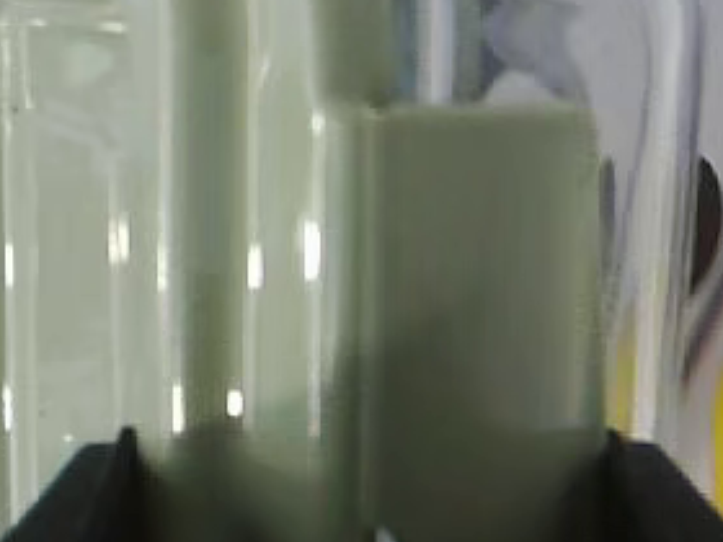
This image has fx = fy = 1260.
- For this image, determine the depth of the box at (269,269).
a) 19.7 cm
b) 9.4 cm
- b
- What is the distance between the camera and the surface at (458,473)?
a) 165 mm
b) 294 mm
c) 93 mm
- c
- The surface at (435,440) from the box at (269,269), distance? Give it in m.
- 0.017 m
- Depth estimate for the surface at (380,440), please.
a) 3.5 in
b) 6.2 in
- a
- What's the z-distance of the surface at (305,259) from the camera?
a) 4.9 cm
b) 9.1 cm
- b
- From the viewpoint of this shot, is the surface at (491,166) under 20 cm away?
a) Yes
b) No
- a
